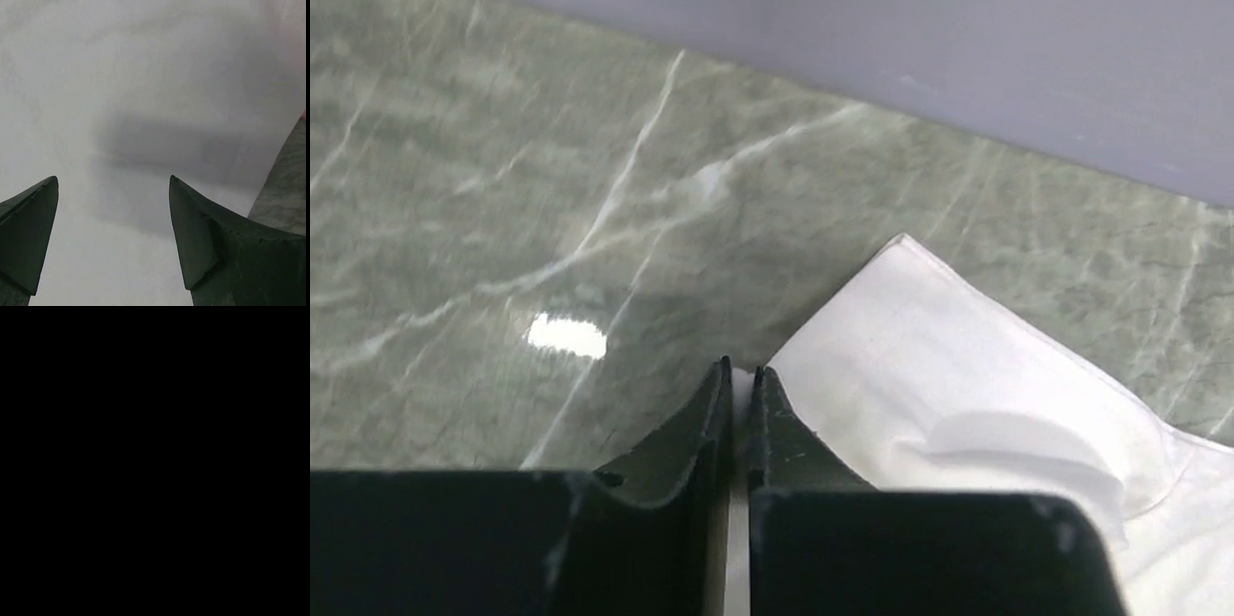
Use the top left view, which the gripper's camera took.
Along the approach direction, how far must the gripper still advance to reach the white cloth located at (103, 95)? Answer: 5.8 cm.
